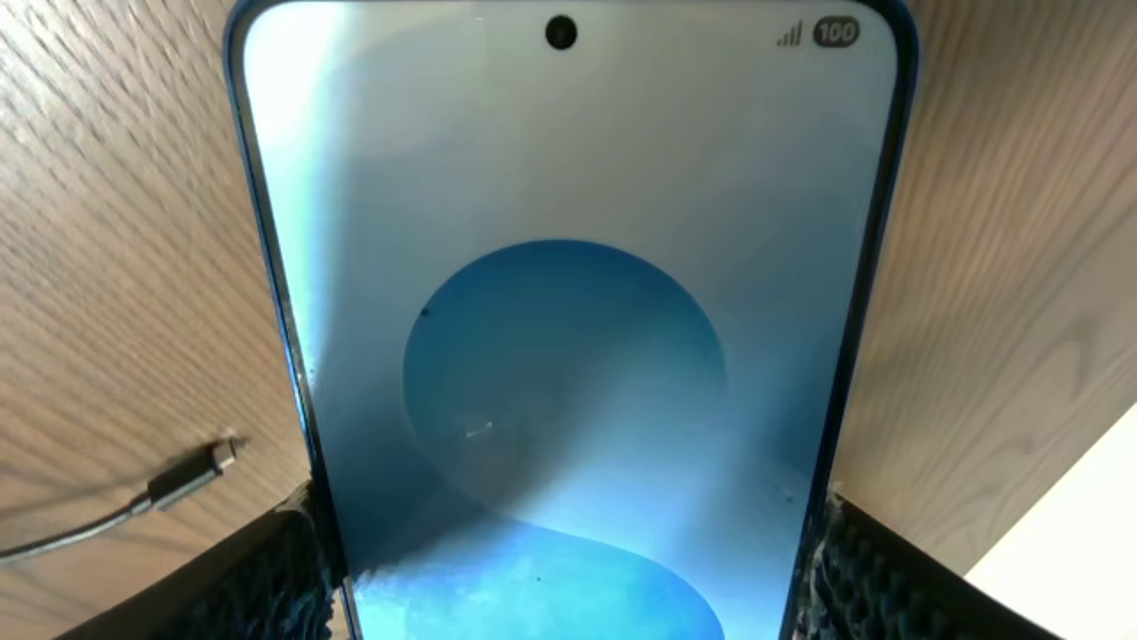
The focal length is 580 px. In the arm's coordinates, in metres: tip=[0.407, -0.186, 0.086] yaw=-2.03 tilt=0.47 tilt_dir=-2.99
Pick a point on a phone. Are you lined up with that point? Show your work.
Phone: pixel (571, 184)
Going straight down, the gripper lands at: (568, 525)
Error right in the picture ~ 0.006 m
Error up in the picture ~ 0.052 m
Picture right, in the arm's axes = (cos(yaw), sin(yaw)) = (cos(-2.03), sin(-2.03)) = (-0.443, -0.896)
Picture up, in the arm's axes = (-sin(yaw), cos(yaw)) = (0.896, -0.443)
Move = error right * picture right + error up * picture up = 0.006 * (-0.443, -0.896) + 0.052 * (0.896, -0.443) = (0.044, -0.028) m
New position = tip + move = (0.407, -0.186) + (0.044, -0.028) = (0.451, -0.214) m
Length of the move = sqrt(0.044**2 + (-0.028)**2) = 0.052 m
Lined up (within 0.02 m)? 0.052 >= 0.02, so no
